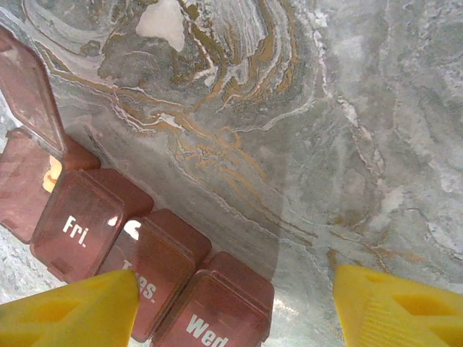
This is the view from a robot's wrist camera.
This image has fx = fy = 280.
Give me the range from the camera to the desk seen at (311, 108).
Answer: Approx. 9.8 cm
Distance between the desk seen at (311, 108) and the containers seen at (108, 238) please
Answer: Approx. 8.2 cm
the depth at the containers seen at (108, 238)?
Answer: Approx. 9.5 cm
